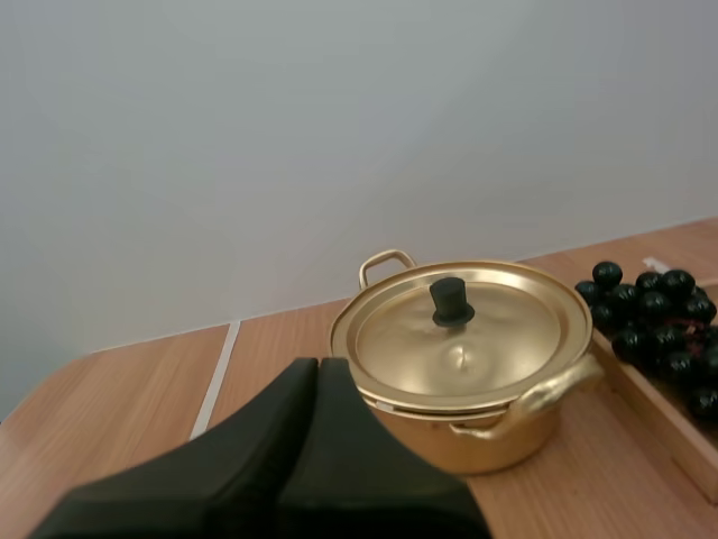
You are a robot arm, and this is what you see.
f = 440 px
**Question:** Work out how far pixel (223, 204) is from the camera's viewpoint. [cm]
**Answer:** Roughly 45.2 centimetres.

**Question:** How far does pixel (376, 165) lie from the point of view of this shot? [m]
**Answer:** Close to 0.446 metres.

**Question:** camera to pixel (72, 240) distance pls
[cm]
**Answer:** Maybe 45.6 centimetres.

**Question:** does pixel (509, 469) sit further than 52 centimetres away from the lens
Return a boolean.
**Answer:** false

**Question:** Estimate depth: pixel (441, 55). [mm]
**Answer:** Maybe 407 millimetres.

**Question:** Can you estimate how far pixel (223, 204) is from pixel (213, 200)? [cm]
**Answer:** 1.1 centimetres or so.

